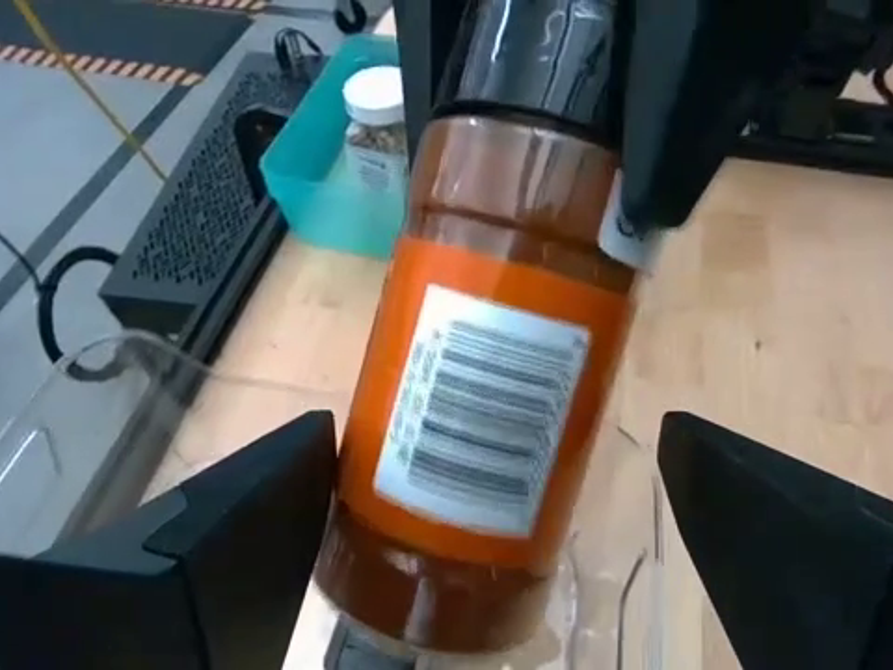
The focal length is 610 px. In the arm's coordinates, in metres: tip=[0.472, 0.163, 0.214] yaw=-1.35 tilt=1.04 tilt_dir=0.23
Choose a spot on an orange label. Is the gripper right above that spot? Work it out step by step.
Orange label: at (499, 335)
Going straight down, the gripper lands at: (499, 446)
Offset right in the image: about -0.001 m
Offset up in the image: about -0.001 m
Image right, in the arm's axes = (cos(yaw), sin(yaw)) = (cos(-1.35), sin(-1.35)) = (0.219, -0.976)
Image up, in the arm's axes = (-sin(yaw), cos(yaw)) = (0.976, 0.219)
Move = offset right * image right + offset up * image up = -0.001 * (0.219, -0.976) + (-0.001) * (0.976, 0.219) = (-0.001, 0.001) m
Goal = tip + move = (0.472, 0.163) + (-0.001, 0.001) = (0.471, 0.164) m
Distance to move = sqrt((-0.001)^2 + 0.001^2) = 0.001 m
Lined up (within 0.02 m)? 0.001 < 0.02, so yes
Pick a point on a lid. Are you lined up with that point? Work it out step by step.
Lid: at (374, 99)
Going straight down, the gripper lands at: (499, 446)
Offset right in the image: about -0.053 m
Offset up in the image: about 0.284 m
Image right, in the arm's axes = (cos(yaw), sin(yaw)) = (cos(-1.35), sin(-1.35)) = (0.219, -0.976)
Image up, in the arm's axes = (-sin(yaw), cos(yaw)) = (0.976, 0.219)
Move = offset right * image right + offset up * image up = -0.053 * (0.219, -0.976) + 0.284 * (0.976, 0.219) = (0.266, 0.114) m
Goal = tip + move = (0.472, 0.163) + (0.266, 0.114) = (0.738, 0.277) m
Distance to move = sqrt(0.266^2 + 0.114^2) = 0.289 m
Lined up (within 0.02 m)? 0.289 >= 0.02, so no
